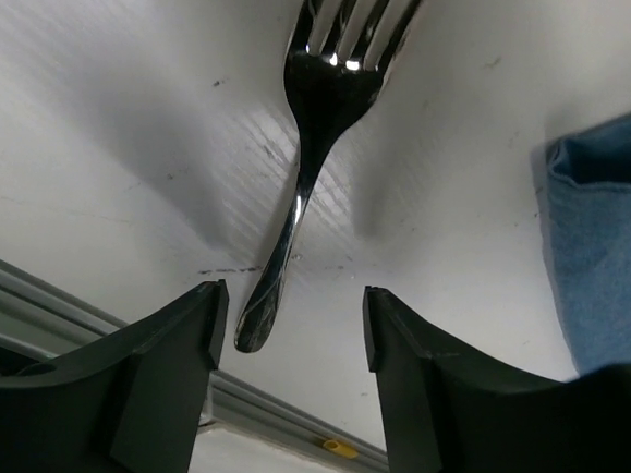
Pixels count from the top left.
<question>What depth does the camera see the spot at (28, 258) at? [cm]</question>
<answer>Approximately 15.5 centimetres.</answer>
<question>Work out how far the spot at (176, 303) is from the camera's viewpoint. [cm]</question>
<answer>I'd say 12.2 centimetres.</answer>
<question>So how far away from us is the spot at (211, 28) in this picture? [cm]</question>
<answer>About 9.8 centimetres.</answer>
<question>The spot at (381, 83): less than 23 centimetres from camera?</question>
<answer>yes</answer>
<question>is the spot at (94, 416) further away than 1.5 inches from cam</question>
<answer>yes</answer>
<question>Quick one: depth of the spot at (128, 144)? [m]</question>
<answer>It's roughly 0.119 metres from the lens.</answer>
